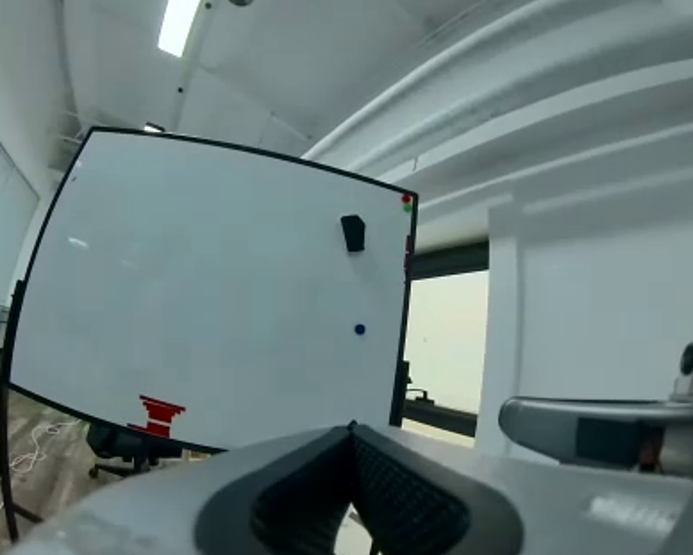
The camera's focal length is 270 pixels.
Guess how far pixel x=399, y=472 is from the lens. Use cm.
7.2 cm
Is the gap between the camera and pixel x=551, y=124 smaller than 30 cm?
no
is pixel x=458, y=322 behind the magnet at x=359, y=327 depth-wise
yes
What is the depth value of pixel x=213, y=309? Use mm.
684 mm
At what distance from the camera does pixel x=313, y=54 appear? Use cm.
174.6 cm
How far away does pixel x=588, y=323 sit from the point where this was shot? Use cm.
64.1 cm
